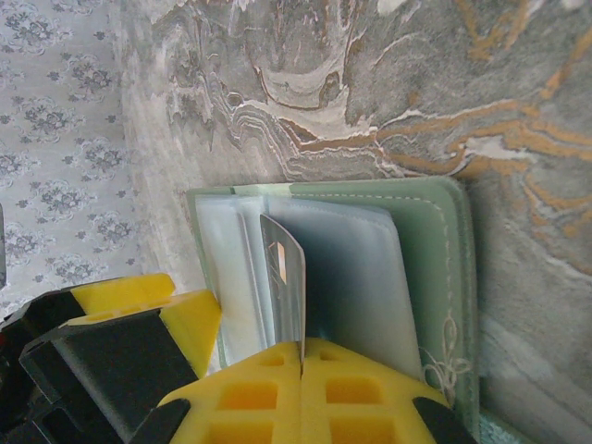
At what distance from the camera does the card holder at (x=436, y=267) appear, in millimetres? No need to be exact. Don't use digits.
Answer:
sixty-eight millimetres
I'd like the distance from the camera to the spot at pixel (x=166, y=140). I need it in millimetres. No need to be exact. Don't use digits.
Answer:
two hundred seventy millimetres
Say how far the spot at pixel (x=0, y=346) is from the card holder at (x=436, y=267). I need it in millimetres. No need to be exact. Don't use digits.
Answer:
two hundred one millimetres
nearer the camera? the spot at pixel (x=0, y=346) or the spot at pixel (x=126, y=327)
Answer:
the spot at pixel (x=126, y=327)
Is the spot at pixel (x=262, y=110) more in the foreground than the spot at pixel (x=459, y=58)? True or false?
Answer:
false
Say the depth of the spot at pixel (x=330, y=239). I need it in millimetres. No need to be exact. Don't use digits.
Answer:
ninety-five millimetres
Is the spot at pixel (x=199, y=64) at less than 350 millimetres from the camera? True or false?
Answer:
true
